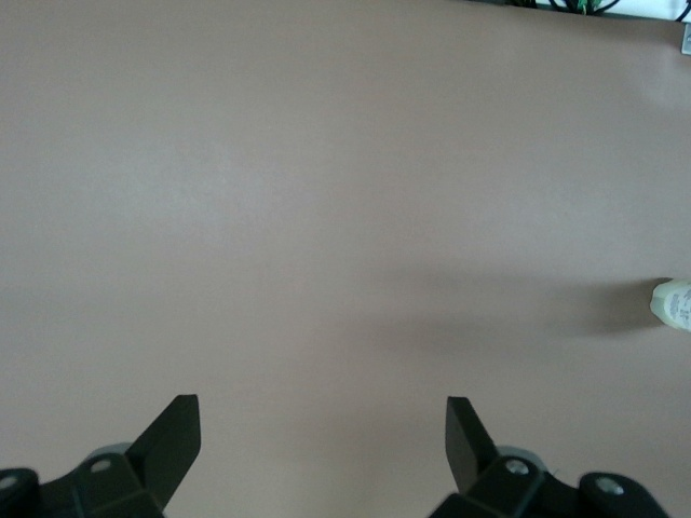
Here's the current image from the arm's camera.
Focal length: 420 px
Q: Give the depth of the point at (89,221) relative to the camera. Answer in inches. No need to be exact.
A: 23 inches
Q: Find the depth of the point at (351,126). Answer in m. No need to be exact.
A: 0.59 meters
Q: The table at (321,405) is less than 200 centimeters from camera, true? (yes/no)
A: yes
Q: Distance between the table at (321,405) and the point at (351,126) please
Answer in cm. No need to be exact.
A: 41 centimeters
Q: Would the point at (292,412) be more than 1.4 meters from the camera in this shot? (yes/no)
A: no
